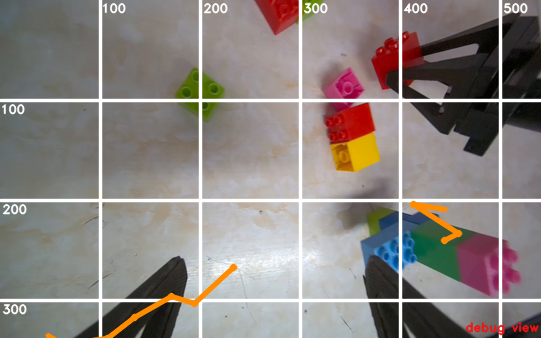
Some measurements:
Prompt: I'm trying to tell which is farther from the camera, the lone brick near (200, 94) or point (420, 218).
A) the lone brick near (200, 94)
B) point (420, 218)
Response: B

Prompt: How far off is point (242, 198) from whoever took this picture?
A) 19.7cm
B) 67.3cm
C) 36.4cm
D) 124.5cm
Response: A

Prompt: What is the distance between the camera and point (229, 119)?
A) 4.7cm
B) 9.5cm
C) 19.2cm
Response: C

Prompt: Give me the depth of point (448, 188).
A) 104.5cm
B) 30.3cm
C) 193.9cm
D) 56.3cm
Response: B

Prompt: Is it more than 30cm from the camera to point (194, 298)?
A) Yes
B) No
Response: B

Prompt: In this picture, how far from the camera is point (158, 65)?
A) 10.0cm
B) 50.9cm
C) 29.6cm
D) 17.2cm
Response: D

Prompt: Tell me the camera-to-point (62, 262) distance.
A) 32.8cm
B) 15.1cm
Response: B

